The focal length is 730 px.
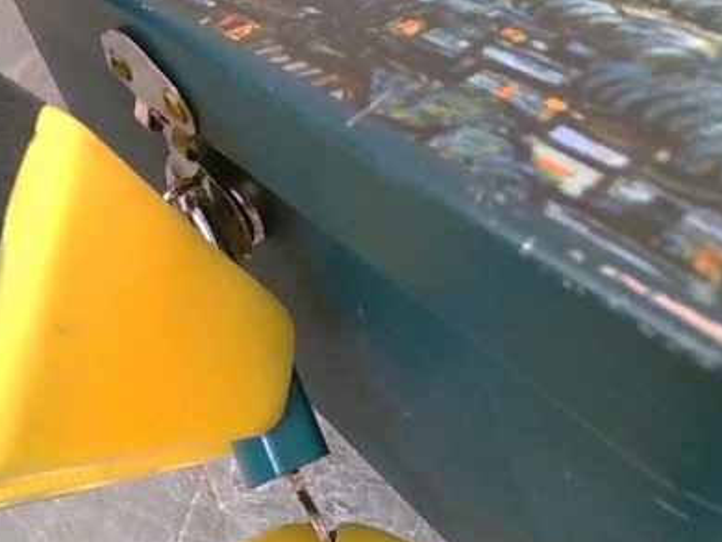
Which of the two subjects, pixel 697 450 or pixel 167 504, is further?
pixel 167 504

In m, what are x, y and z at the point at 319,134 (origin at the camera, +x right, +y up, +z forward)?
(-0.004, 0.013, 0.069)

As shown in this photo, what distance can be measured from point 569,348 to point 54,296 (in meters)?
0.04

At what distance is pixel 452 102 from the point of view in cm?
6.5

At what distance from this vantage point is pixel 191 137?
9.9 cm

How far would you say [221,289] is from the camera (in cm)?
7.8

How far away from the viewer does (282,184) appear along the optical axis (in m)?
0.08

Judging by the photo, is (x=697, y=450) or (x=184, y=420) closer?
(x=697, y=450)

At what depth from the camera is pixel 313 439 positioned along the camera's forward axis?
8.7 cm

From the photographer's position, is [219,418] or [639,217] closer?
[639,217]

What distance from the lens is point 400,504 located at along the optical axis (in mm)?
169

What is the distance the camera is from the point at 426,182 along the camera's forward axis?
0.06 metres

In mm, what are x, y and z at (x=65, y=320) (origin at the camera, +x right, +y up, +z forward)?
(-26, -4, 62)

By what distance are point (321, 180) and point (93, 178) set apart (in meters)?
0.02

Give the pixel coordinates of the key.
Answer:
[311, 505]

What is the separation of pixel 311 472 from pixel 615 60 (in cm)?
14.1

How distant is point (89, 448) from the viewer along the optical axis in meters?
0.06

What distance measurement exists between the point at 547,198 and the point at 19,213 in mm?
45
